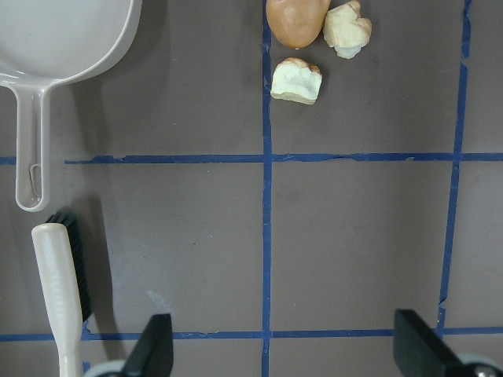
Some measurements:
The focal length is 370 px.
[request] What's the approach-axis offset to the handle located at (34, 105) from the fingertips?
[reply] 23.0 centimetres.
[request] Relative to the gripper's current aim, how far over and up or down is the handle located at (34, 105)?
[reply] Left: 23.9 centimetres / up: 11.9 centimetres.
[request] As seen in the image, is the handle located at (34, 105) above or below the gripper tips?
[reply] Above.
